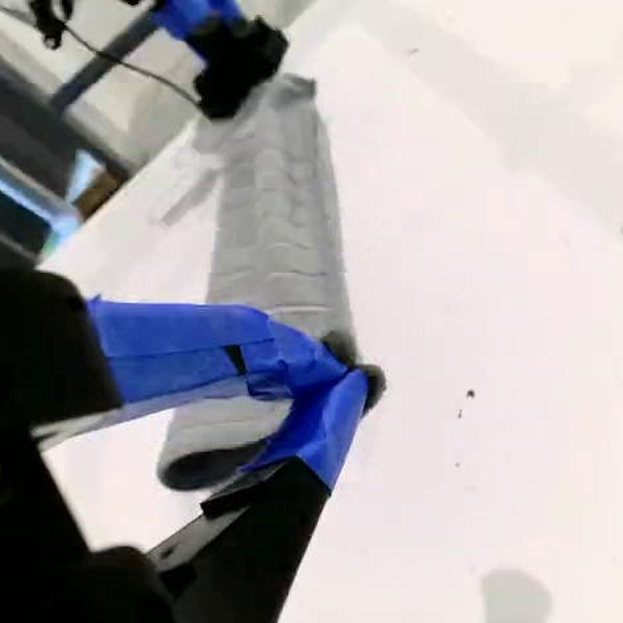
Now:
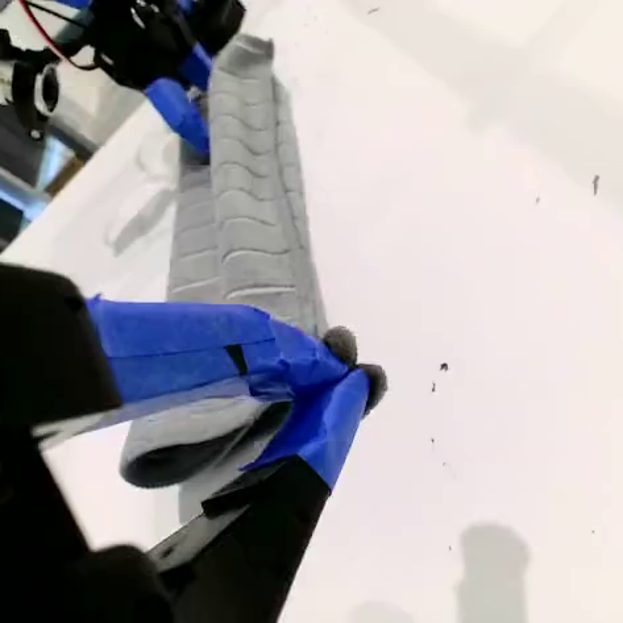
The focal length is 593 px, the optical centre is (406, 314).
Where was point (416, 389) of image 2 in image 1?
[443, 413]
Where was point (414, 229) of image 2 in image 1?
[443, 255]
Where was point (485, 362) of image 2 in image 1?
[510, 393]
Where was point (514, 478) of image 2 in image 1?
[535, 508]
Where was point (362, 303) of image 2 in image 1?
[391, 324]
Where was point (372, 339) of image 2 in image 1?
[399, 360]
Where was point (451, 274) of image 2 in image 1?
[478, 303]
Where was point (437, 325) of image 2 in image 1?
[464, 353]
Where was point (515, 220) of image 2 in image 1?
[543, 255]
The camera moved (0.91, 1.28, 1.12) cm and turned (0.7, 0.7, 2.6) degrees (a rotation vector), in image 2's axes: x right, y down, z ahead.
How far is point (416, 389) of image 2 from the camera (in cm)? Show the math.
In image 1: (443, 413)
Lens distortion: small
Corrected for the turn = (443, 413) rotated by (-0.7, -0.7, -2.6) degrees = (440, 419)
Parallax in y = 419 - 389 = 30 px
Pixels from centre = 419 - 314 = 105 px
Depth = (focal length × move down - pixels from centre × move ahead) / parallax = (593 × 1.28 - 105 × 1.12) / 30 = (759.04 - 117.6) / 30 = 641.44 / 30 = 21.4 cm
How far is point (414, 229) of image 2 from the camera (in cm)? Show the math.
In image 1: (443, 255)
Lens distortion: small
Corrected for the turn = (443, 255) rotated by (-0.7, -0.7, -2.6) degrees = (433, 261)
Parallax in y = 261 - 229 = 32 px
Pixels from centre = 261 - 314 = -53 px
Depth = (focal length × move down - pixels from centre × move ahead) / parallax = (593 × 1.28 - (-53) × 1.12) / 32 = (759.04 - (-59.36)) / 32 = 818.4 / 32 = 25.6 cm
